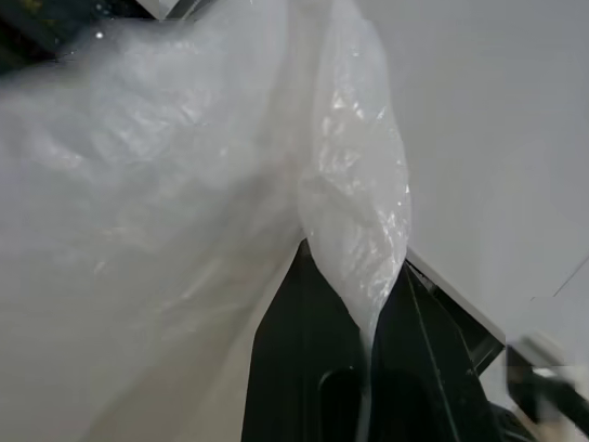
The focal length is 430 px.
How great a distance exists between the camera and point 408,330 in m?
0.062

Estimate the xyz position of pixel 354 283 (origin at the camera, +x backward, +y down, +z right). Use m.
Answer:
(-0.067, 0.010, 0.009)

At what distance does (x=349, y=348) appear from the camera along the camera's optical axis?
62 mm

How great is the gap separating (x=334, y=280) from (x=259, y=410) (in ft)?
0.073

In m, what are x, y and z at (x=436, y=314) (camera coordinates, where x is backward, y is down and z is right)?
(-0.064, 0.014, 0.021)

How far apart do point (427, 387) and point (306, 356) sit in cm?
1.7

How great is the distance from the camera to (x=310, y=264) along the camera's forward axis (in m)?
0.071

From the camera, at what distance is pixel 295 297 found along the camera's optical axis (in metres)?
0.068

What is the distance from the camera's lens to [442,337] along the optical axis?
0.062 metres

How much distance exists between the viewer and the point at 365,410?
62 millimetres

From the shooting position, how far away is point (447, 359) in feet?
0.195

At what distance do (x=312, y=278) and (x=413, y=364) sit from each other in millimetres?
20

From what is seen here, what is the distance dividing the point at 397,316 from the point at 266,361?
0.067ft

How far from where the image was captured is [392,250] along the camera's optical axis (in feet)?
0.224

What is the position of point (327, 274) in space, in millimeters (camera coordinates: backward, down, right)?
(-69, 9, 5)

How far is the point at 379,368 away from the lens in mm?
61
